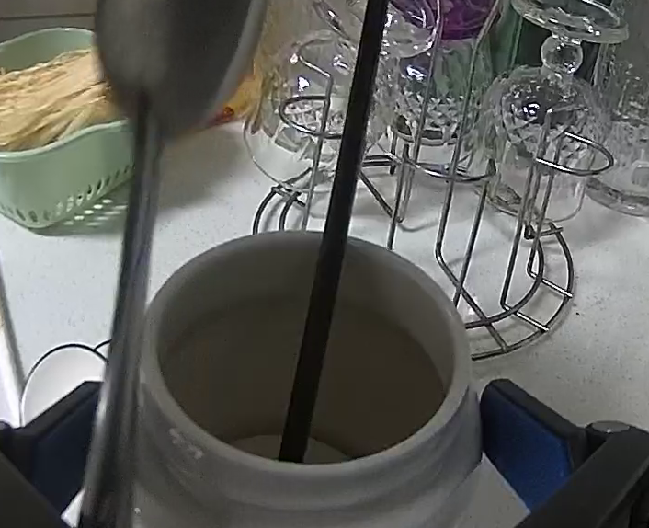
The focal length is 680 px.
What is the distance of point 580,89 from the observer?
12.52 inches

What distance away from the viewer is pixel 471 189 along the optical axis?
39.8cm

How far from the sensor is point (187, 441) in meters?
0.104

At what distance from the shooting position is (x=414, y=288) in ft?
0.446

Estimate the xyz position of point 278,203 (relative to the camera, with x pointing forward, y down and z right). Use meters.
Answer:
(0.381, -0.034, -0.026)

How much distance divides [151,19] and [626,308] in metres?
0.318

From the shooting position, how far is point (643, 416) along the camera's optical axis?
281 millimetres

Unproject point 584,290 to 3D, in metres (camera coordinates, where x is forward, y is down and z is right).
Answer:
(0.345, 0.015, 0.139)

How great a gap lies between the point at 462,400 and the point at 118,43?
81mm

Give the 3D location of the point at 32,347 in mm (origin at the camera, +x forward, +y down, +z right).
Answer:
(283, 38, -130)

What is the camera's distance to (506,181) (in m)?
0.361

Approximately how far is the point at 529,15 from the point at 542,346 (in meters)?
0.158

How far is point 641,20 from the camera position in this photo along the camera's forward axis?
335 mm

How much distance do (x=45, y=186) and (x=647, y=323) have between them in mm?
317

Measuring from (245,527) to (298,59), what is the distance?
0.864ft

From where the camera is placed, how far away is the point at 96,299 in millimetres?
312

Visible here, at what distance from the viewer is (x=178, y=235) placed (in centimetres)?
35.5
